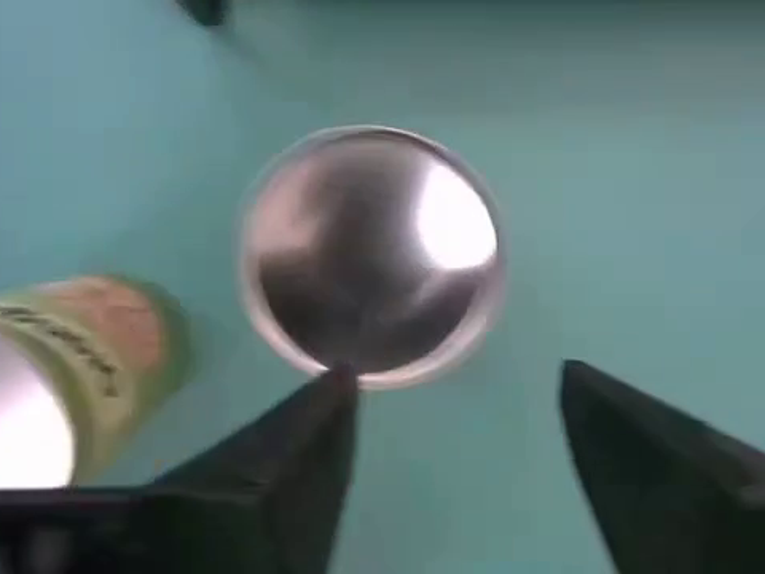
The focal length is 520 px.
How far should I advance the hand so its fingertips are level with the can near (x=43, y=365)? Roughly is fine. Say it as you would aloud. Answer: Twenty-four millimetres.
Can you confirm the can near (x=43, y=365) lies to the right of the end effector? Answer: No.
